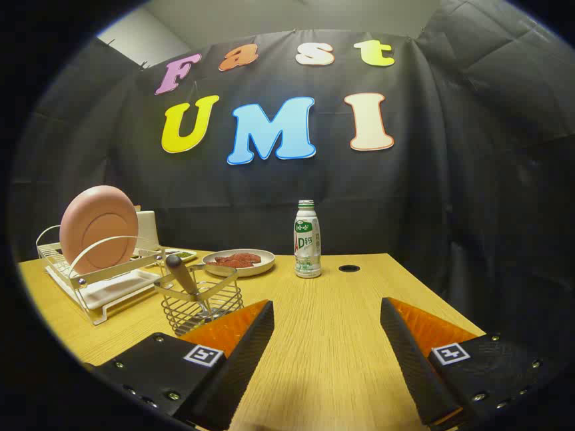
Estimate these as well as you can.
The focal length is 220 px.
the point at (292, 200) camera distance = 785 millimetres
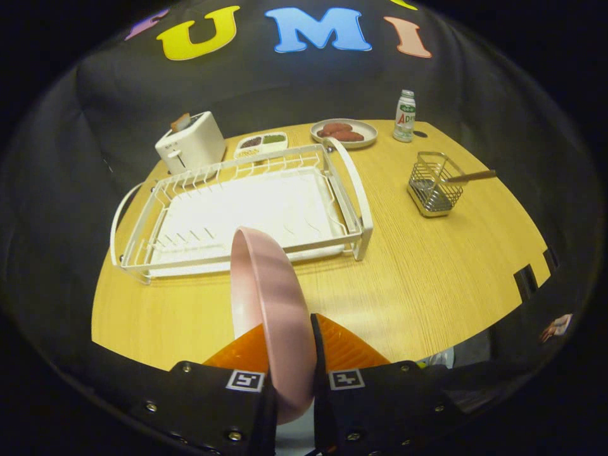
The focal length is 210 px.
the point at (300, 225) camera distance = 350 millimetres
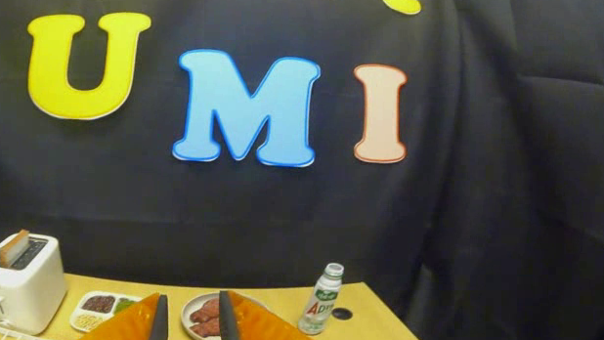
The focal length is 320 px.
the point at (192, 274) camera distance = 784 millimetres
